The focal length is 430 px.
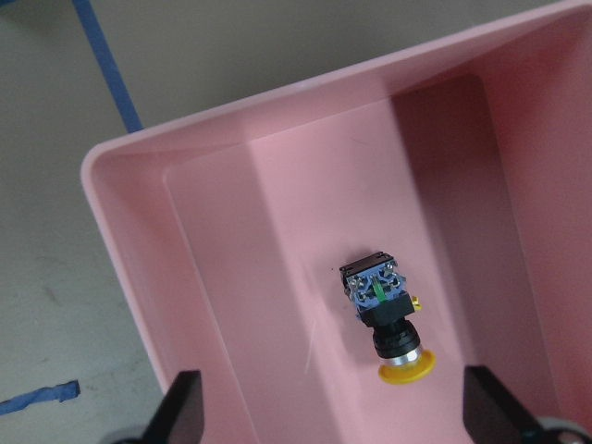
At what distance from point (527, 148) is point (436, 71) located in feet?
0.257

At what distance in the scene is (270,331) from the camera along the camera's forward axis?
29.2cm

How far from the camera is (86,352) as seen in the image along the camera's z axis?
288mm

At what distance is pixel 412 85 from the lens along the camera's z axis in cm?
26.5

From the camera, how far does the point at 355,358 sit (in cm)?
30.1

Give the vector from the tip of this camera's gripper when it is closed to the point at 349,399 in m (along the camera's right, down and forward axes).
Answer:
(0.025, 0.067, 0.144)

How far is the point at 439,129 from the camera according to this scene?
287 millimetres

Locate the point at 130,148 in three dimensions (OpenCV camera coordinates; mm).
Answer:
(-71, -32, 183)

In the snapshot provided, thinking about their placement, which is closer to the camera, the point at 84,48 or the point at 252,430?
the point at 84,48

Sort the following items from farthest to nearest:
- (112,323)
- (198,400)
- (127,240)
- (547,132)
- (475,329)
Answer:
(475,329), (112,323), (547,132), (127,240), (198,400)

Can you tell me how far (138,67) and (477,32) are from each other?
0.197 metres

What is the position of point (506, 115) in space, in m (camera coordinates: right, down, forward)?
(0.134, -0.069, 0.274)

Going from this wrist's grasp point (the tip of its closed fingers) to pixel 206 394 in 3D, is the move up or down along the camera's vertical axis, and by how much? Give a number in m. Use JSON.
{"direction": "down", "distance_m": 0.036}

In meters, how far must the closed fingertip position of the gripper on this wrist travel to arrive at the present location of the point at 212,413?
0.106

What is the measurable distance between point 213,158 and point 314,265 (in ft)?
0.320

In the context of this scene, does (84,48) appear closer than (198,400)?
No

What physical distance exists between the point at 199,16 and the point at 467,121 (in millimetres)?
187

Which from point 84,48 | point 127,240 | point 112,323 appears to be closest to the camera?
point 127,240

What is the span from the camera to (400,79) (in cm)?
22.7

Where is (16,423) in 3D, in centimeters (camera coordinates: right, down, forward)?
(-19.1, 13.6, 29.0)

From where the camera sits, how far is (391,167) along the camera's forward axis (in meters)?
0.288

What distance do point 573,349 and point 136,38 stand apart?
34.6 centimetres

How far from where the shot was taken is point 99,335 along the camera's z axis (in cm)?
28.7

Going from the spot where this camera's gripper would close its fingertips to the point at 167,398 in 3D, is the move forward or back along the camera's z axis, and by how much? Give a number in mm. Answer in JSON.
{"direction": "back", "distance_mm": 35}

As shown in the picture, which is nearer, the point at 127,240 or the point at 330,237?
the point at 127,240

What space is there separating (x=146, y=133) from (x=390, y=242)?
18.0 cm

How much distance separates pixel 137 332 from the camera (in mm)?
288
